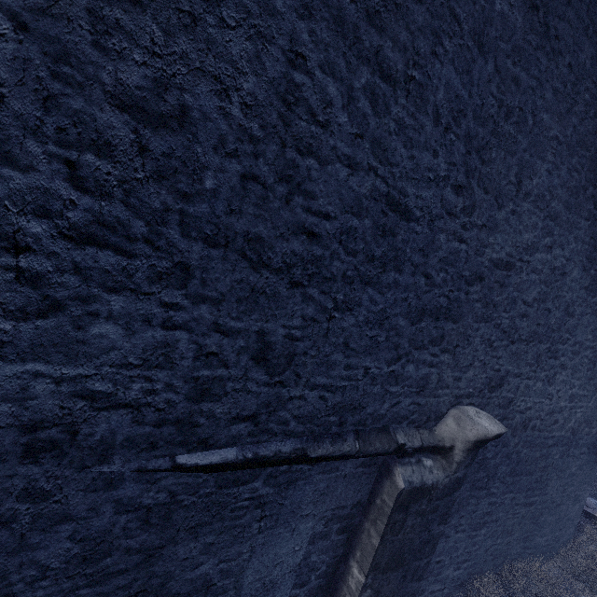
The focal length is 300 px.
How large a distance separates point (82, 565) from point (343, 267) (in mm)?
2651

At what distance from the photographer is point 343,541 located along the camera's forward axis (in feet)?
11.4

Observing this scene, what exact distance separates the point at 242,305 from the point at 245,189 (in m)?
0.73

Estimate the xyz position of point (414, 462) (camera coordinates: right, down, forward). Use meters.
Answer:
(1.32, 1.86, 3.39)

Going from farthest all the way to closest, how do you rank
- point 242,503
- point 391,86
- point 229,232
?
point 242,503, point 391,86, point 229,232

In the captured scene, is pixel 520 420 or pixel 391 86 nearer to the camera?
pixel 391 86

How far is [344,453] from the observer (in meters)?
2.84

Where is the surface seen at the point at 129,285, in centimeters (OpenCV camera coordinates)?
(-92, -7, 162)

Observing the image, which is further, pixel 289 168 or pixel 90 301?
pixel 289 168

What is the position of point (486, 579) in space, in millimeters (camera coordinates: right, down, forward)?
(3173, 4748, 5039)

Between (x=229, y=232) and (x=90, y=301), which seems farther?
(x=229, y=232)

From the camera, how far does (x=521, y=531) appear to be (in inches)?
215

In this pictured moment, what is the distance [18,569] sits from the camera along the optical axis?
1.71m

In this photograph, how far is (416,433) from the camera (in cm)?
344

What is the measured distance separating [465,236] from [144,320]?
303 centimetres

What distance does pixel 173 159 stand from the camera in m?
1.58

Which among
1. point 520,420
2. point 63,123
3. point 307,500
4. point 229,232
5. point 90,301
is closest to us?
point 63,123

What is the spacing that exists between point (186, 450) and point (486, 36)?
13.3ft

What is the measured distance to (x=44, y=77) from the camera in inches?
49.6

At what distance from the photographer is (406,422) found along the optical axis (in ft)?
11.1

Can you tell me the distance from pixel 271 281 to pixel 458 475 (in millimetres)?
3487

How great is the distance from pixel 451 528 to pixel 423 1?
6107 mm

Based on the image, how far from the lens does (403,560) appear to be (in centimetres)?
347
